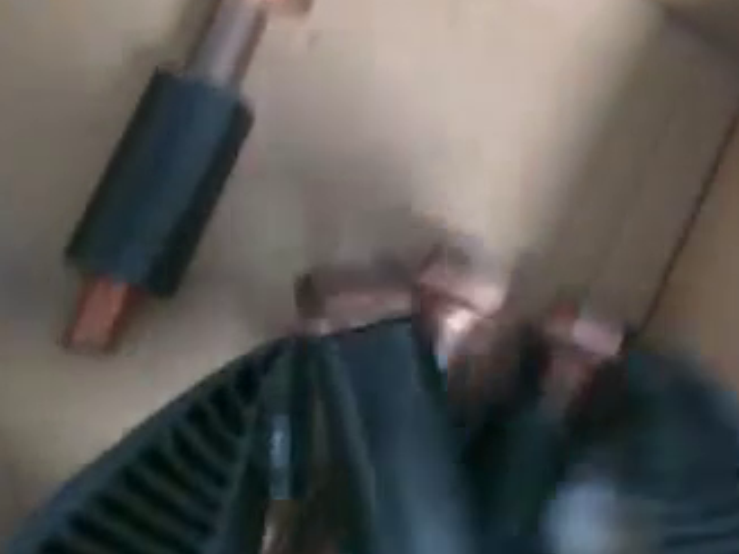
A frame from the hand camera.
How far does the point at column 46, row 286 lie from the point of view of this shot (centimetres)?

16.7 centimetres

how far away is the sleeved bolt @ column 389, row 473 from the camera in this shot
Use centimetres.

11.4 centimetres

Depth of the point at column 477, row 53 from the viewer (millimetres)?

179 millimetres

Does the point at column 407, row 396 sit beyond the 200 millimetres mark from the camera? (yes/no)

no

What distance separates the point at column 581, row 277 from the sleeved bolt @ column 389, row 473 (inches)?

2.9 inches

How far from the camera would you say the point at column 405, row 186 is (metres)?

0.175 metres

